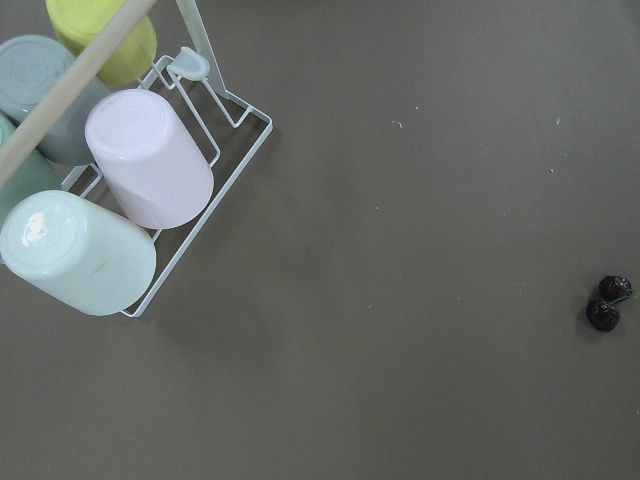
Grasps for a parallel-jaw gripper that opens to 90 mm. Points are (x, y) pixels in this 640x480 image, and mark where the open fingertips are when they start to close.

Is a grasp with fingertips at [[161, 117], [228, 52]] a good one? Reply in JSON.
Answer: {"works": true}

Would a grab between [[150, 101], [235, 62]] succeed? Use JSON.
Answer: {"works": true}

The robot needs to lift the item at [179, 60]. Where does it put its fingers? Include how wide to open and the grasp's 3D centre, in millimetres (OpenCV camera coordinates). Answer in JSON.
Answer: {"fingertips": [[181, 108], [214, 64]], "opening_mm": 41, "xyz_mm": [-88, -113, 334]}

